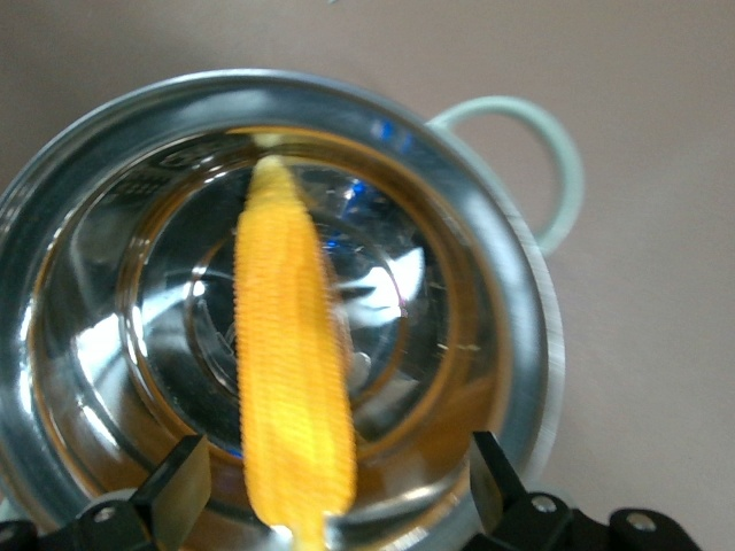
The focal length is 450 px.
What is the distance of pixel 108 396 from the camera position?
0.242 m

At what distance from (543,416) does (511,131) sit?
190 millimetres

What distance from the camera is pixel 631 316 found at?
31.4 cm

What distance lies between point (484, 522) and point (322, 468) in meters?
0.100

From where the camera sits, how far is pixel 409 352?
29.1 centimetres

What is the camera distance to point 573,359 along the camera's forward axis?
1.050 feet

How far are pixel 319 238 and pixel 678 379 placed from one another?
279mm

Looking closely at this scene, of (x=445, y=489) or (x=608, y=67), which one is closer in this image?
(x=445, y=489)

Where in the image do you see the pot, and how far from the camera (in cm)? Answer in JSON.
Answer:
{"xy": [531, 321], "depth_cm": 18.3}

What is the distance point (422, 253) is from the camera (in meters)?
0.273

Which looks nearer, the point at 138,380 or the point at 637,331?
the point at 138,380

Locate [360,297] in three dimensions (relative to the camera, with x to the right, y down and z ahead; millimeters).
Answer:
(-7, 13, 292)

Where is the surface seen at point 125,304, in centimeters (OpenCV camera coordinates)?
(-14.0, 1.6, 25.3)

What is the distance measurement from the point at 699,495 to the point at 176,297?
409mm

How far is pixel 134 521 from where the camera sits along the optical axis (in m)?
0.100

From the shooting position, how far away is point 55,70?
0.286 m

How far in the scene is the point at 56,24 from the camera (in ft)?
0.924

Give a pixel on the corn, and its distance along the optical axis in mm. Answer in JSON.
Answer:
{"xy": [286, 344], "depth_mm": 215}

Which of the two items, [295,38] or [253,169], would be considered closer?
[253,169]
